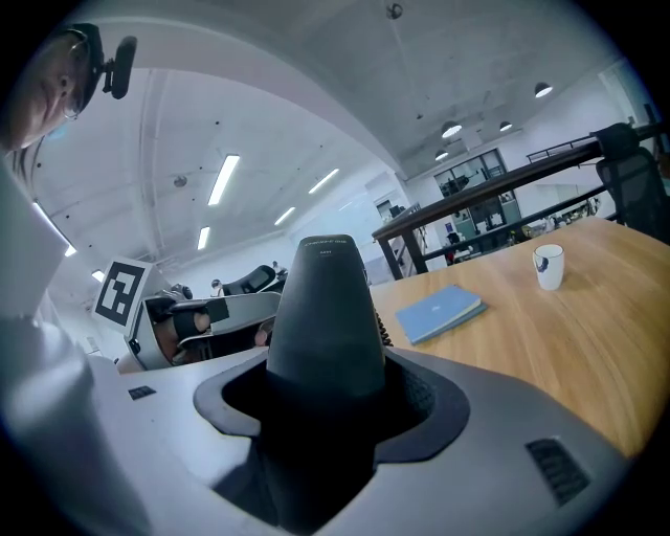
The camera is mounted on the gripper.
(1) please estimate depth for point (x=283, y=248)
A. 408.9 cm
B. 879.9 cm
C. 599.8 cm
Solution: C. 599.8 cm
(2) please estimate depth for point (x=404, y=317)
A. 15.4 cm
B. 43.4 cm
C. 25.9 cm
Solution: B. 43.4 cm
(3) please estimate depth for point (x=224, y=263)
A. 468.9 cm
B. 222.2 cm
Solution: A. 468.9 cm
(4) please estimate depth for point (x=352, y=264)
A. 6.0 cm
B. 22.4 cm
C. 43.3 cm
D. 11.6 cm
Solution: D. 11.6 cm
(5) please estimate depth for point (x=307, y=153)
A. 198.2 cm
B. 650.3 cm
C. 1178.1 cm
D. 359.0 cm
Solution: D. 359.0 cm
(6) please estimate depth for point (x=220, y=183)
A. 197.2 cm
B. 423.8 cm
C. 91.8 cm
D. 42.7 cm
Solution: A. 197.2 cm
